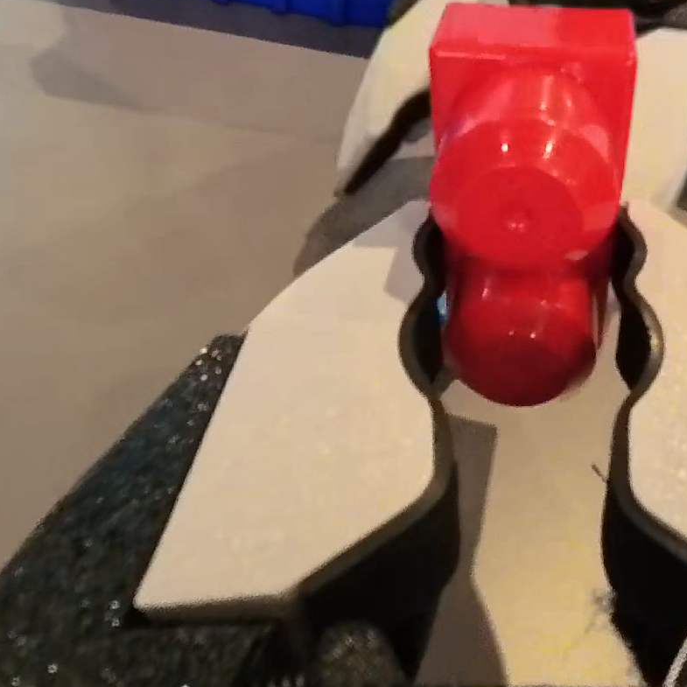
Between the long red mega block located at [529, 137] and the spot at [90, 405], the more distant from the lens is the spot at [90, 405].
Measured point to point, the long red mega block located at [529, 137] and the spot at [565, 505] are 128 mm apart.
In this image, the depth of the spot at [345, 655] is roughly 64 mm.
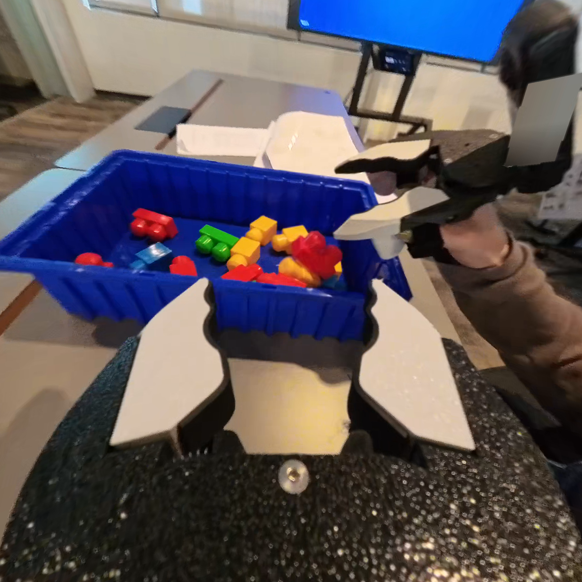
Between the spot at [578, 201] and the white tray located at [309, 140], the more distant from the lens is the spot at [578, 201].
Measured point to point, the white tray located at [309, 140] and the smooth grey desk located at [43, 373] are 745 mm apart.
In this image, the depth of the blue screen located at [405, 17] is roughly 1874 mm.
